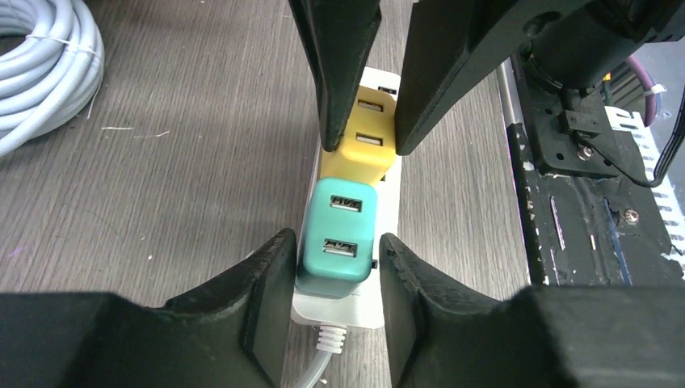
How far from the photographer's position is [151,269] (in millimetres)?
183

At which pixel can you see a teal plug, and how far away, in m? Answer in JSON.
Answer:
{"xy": [338, 229], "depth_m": 0.128}

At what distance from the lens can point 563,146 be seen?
25.7cm

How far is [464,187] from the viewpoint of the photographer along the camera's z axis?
23.9cm

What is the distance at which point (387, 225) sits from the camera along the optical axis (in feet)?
0.57

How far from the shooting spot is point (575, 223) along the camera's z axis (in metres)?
0.24

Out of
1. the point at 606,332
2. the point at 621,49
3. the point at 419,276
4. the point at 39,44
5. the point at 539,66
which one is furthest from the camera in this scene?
the point at 539,66

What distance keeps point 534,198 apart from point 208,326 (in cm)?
24.9

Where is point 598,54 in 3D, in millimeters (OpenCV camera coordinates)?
(182, -100, 244)

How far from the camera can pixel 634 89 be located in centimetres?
31.5

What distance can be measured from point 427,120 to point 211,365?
0.11 meters

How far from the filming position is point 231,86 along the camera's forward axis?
0.24 m

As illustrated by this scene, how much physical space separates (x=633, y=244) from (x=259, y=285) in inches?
10.67

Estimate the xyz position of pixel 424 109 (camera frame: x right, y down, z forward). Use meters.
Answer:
(0.030, -0.031, 0.127)

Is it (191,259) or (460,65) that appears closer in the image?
(460,65)

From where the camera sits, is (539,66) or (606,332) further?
(539,66)

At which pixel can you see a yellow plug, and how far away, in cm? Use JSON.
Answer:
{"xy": [361, 149], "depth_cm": 14.5}

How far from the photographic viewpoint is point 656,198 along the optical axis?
0.857 feet

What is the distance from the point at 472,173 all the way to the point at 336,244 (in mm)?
154
